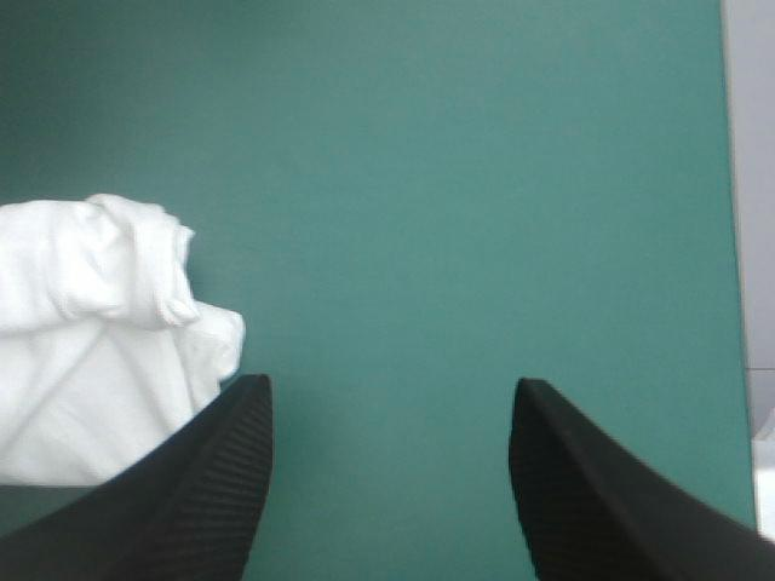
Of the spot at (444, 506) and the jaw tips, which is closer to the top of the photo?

The jaw tips.

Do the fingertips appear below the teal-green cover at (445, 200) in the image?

Yes.

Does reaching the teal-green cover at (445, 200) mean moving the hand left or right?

Right.

